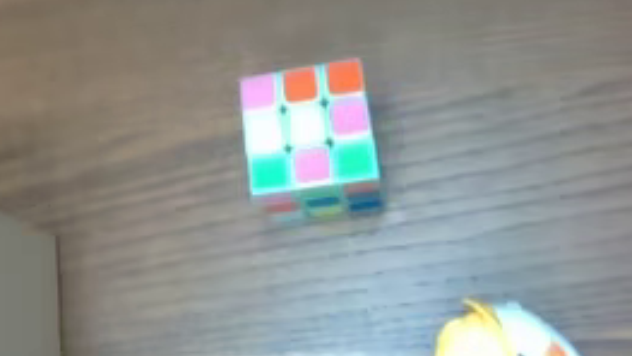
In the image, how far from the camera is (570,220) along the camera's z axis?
14.68 inches

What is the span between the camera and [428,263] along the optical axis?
376 mm

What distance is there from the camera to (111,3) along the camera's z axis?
1.436ft

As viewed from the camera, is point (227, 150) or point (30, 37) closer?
point (227, 150)

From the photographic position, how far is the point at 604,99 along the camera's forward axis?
1.264 ft

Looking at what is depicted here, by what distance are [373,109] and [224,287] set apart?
4.58 inches

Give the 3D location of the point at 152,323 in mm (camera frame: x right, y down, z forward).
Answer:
(-82, 72, 385)

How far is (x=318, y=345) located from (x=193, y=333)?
0.061 m

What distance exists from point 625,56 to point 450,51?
3.27 inches

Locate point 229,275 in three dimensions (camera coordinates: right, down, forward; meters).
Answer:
(-0.044, 0.048, 0.386)

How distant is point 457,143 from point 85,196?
7.66 inches

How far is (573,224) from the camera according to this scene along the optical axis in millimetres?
372

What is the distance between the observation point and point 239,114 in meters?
0.409

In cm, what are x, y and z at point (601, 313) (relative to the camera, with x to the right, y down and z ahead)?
(12.5, 5.9, 36.0)

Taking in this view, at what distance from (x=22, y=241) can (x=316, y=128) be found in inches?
5.93

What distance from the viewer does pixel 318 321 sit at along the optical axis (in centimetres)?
37.5

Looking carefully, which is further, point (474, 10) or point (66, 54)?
point (66, 54)

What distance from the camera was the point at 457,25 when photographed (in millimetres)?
406

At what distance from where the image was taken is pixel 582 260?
0.367 meters

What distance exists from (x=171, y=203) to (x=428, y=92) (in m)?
0.143
